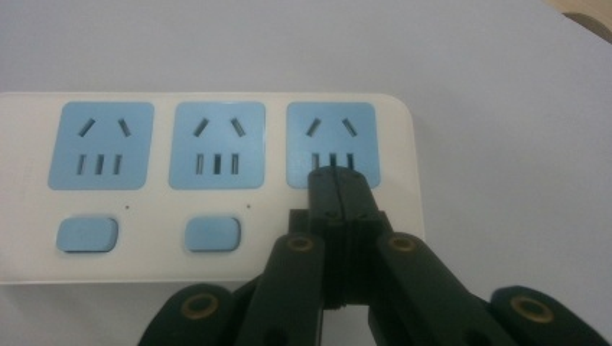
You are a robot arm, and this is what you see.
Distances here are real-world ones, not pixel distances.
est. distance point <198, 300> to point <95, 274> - 67 millimeters
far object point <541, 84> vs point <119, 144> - point <541, 84>
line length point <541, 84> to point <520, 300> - 154 millimeters
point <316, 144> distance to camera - 118 millimeters
